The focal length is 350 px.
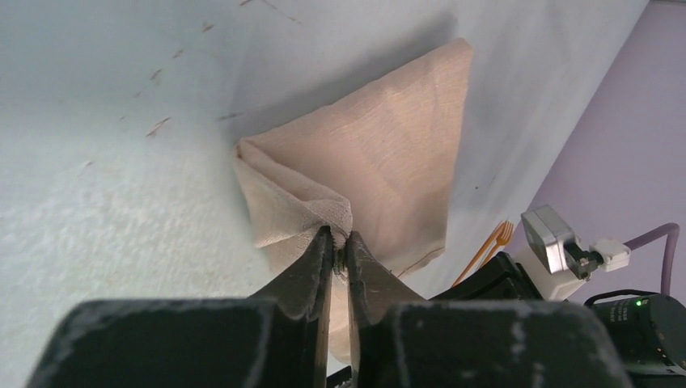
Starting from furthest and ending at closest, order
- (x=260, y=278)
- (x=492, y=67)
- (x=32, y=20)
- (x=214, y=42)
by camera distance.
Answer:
1. (x=492, y=67)
2. (x=260, y=278)
3. (x=214, y=42)
4. (x=32, y=20)

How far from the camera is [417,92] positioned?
220 millimetres

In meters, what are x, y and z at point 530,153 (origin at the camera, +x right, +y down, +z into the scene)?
(0.292, -0.066, 0.544)

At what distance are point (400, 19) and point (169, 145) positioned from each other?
14.6 cm

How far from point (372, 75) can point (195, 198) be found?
12.3 centimetres

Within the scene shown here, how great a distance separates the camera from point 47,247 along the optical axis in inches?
5.10

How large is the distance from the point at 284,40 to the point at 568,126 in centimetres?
65.1

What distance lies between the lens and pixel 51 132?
0.374ft

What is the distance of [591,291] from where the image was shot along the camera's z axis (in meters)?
0.687

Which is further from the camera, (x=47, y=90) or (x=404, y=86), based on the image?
(x=404, y=86)

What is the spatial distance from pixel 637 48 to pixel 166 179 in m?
0.859

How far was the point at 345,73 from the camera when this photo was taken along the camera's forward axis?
0.193m

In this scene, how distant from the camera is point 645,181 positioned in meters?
0.644

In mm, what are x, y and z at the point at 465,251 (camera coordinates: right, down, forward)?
(191, 89, 547)

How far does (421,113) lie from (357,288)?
0.576 feet

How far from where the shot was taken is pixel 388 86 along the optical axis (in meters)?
0.207

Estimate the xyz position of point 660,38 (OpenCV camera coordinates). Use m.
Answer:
(0.583, -0.291, 0.638)

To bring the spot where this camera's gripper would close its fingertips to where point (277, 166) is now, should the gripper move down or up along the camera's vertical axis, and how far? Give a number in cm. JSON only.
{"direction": "up", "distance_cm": 3.1}

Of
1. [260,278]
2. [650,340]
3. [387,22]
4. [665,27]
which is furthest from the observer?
[665,27]

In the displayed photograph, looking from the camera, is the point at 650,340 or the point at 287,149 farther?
the point at 650,340

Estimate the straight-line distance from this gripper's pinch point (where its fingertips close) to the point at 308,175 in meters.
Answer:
0.062

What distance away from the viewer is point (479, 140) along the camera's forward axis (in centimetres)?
37.3

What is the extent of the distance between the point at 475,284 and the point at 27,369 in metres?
0.295

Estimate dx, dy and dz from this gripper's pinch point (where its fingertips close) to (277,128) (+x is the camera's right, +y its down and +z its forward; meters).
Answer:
(-0.033, -0.052, 0.028)

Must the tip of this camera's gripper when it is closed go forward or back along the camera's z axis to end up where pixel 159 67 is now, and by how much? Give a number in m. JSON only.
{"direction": "back", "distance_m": 0.022}

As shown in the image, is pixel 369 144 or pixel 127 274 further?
pixel 369 144

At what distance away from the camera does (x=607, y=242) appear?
24.7 cm
